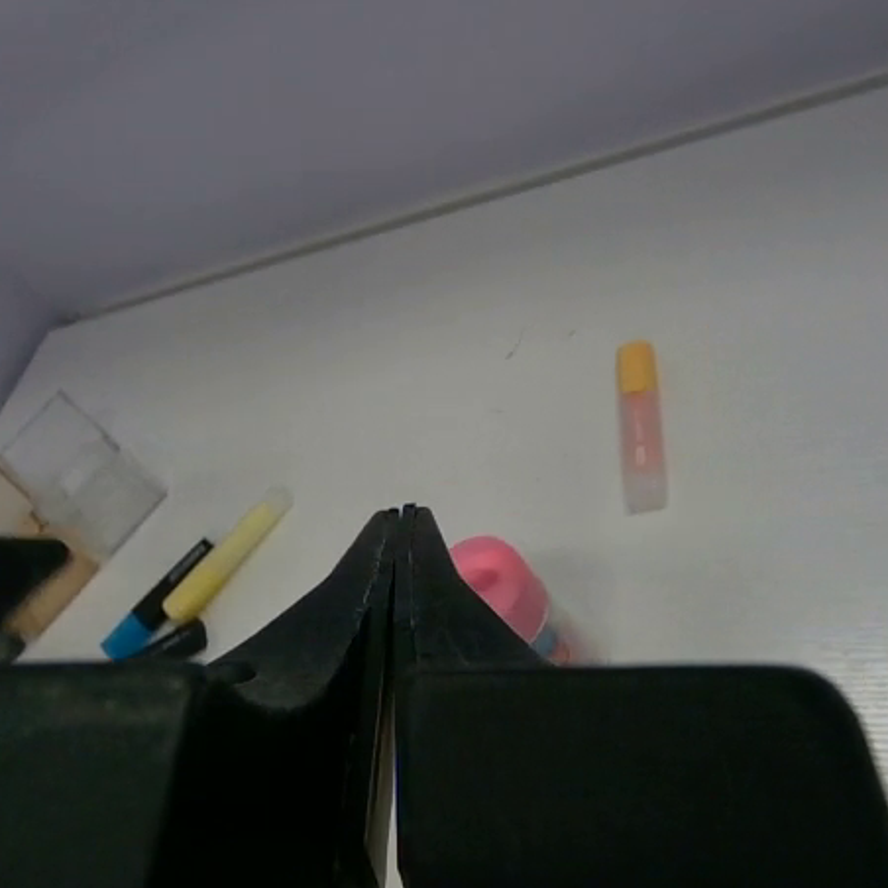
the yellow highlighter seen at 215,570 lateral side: Left
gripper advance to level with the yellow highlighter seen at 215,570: 19 cm
